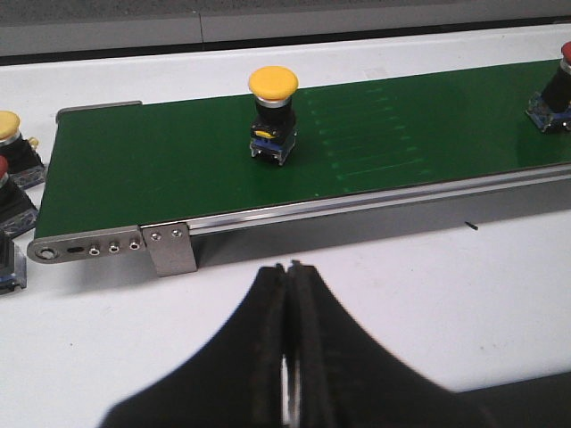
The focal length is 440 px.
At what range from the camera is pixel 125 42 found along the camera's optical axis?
0.593 meters

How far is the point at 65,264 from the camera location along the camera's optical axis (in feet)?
1.268

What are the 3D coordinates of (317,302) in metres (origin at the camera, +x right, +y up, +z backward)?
(0.007, -0.023, -0.095)

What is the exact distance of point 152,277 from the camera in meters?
0.379

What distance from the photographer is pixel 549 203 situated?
0.444 meters

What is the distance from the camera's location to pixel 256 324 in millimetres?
86

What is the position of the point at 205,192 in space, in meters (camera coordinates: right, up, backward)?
(-0.065, 0.002, -0.354)

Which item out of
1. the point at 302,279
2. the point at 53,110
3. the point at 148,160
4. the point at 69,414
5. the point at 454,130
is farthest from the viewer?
the point at 53,110

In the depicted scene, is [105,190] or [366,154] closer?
[105,190]

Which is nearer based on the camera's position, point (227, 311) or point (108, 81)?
point (227, 311)

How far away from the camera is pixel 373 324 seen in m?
0.356

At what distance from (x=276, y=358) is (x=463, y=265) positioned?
1.166ft

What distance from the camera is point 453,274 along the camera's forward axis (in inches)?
15.25

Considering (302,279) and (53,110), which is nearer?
(302,279)

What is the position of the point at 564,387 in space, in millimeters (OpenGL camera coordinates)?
(201, -140, -317)

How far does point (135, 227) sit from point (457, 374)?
0.869 ft

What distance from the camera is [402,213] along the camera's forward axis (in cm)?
43.1

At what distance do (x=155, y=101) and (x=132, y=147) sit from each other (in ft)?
0.565

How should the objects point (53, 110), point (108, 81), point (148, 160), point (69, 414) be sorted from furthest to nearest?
point (108, 81) → point (53, 110) → point (148, 160) → point (69, 414)

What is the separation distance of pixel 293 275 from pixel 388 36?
0.620m

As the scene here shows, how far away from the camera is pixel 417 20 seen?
2.123ft

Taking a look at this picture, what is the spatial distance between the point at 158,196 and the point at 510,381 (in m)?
0.303

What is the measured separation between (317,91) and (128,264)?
0.245 meters
